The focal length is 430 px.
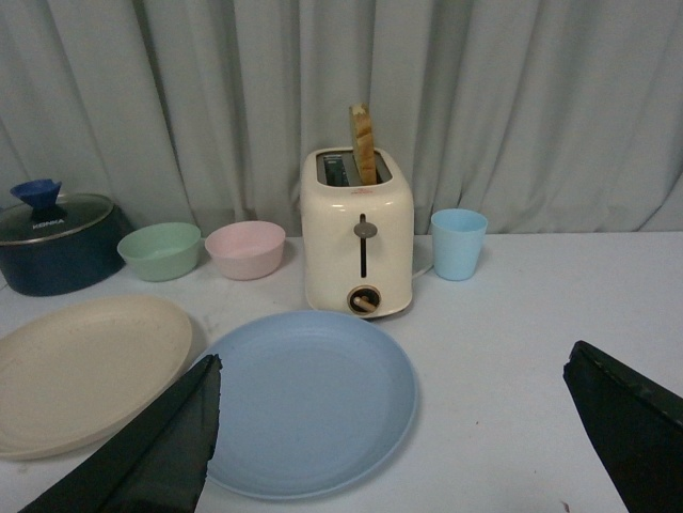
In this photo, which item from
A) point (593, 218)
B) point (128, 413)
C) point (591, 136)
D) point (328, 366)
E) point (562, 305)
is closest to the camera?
point (128, 413)

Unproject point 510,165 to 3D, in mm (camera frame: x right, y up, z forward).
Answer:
(256, 147, 644)

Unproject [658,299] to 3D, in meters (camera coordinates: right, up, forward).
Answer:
(0.421, -0.051, 0.559)

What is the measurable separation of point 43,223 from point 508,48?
0.66 m

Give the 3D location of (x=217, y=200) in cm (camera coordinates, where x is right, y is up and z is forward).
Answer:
(-20.0, 9.8, 68.2)

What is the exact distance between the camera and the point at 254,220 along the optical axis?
0.70 metres

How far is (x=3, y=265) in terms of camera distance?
567mm

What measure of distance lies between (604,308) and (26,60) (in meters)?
0.82

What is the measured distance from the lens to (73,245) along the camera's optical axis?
568mm

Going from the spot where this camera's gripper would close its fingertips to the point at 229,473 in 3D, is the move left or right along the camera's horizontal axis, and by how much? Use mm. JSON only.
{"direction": "left", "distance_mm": 99}

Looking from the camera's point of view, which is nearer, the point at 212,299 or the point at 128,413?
the point at 128,413

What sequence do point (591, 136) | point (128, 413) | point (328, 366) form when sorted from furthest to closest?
point (591, 136) > point (328, 366) > point (128, 413)

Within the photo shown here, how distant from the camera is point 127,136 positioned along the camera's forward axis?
60.8cm

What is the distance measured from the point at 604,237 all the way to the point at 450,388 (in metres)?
0.47

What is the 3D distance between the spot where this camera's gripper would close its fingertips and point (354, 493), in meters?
0.29

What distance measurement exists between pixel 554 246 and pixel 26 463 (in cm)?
72.8

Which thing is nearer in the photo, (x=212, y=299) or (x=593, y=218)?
(x=212, y=299)

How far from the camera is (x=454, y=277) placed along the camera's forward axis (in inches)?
23.76

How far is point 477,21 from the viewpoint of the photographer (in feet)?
1.72

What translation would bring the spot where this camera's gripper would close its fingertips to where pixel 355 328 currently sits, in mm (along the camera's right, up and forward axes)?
(8, -53, 384)

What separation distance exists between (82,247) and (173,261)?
0.12m

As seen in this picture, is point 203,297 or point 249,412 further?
point 203,297

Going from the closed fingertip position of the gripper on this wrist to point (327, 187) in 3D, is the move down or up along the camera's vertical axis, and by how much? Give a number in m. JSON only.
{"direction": "up", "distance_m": 0.107}

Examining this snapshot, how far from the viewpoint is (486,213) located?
2.277 feet

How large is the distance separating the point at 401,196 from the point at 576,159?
0.35 m

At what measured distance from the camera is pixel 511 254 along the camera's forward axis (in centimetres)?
66.7

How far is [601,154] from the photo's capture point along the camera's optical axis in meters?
0.64
